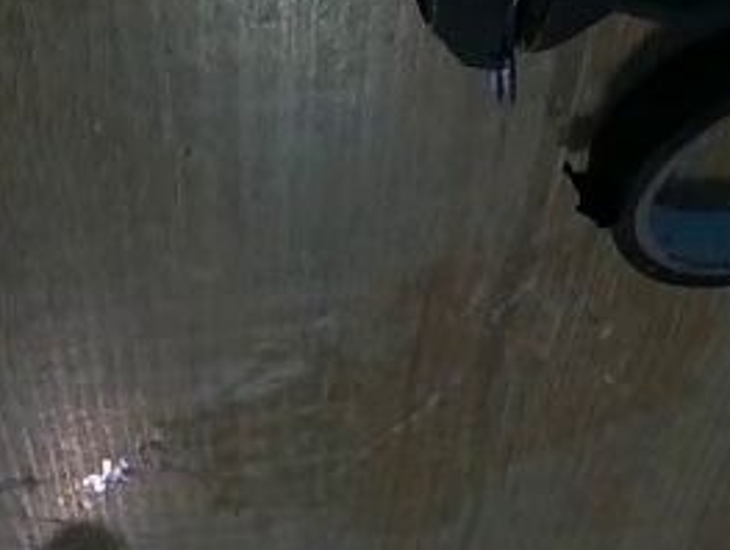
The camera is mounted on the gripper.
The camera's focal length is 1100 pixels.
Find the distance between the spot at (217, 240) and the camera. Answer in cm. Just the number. 16.0
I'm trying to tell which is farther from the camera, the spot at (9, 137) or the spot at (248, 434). spot at (248, 434)
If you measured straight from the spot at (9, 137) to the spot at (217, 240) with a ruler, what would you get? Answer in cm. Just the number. 3.3
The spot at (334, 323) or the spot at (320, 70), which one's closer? spot at (320, 70)
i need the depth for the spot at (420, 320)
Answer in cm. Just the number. 18.0
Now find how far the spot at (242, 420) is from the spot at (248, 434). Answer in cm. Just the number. 0.4
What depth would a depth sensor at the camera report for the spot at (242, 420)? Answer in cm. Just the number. 19.6
